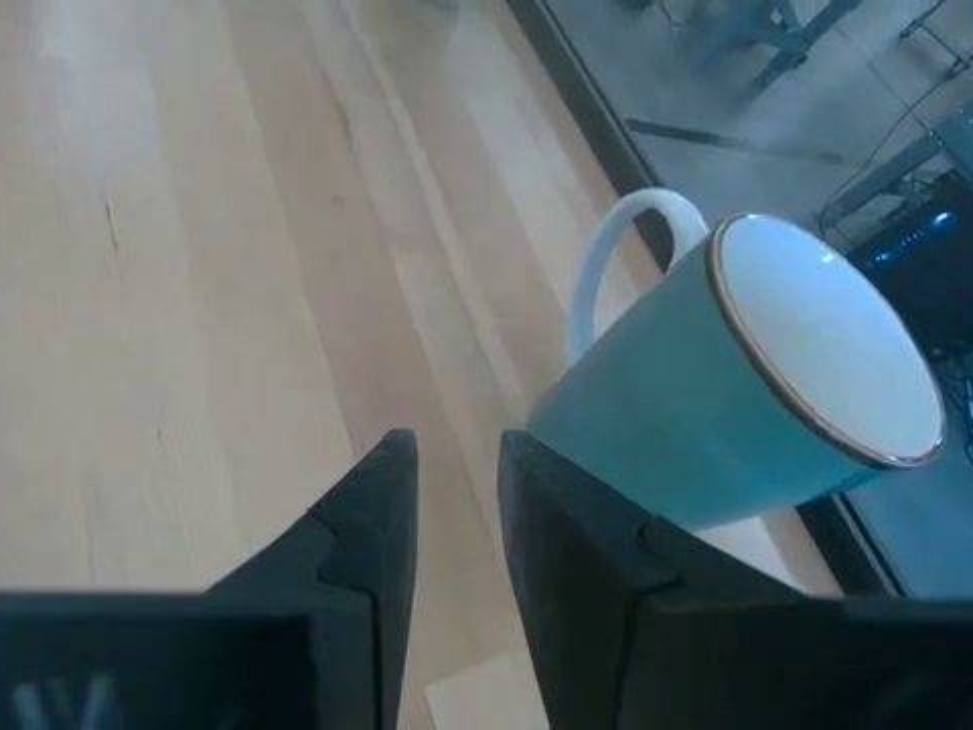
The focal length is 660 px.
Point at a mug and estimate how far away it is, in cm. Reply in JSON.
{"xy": [749, 396], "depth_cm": 19.4}
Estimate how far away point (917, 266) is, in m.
2.225
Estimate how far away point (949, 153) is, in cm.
224.0
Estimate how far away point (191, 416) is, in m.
0.232
